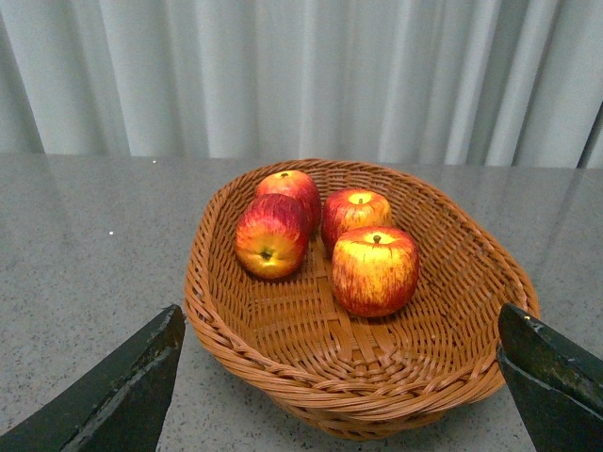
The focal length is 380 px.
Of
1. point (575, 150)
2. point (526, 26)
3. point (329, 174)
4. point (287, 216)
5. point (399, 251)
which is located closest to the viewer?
point (399, 251)

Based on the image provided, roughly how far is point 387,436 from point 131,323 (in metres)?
0.211

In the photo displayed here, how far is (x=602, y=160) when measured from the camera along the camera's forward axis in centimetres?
66.0

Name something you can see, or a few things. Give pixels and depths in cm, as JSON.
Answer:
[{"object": "apples", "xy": [374, 272], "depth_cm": 26.2}, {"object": "apple basket", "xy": [378, 376], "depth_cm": 24.4}]

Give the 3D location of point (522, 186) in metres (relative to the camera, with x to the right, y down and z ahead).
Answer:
(0.344, -0.069, 0.580)

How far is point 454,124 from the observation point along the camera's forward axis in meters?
0.641

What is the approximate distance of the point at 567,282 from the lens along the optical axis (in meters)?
0.367

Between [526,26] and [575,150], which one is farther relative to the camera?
[575,150]

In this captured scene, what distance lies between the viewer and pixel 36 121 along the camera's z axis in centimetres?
64.0

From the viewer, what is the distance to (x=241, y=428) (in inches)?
8.89

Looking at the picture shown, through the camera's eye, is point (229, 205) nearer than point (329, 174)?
Yes

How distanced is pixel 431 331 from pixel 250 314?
0.457ft

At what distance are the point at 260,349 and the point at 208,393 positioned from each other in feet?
0.142

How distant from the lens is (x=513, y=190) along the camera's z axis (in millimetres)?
565

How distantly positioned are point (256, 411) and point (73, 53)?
2.153 ft

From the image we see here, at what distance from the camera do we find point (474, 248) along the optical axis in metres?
0.304

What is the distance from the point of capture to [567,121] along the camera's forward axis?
0.629m

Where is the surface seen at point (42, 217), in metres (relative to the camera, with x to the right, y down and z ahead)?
(-0.319, -0.017, 0.461)
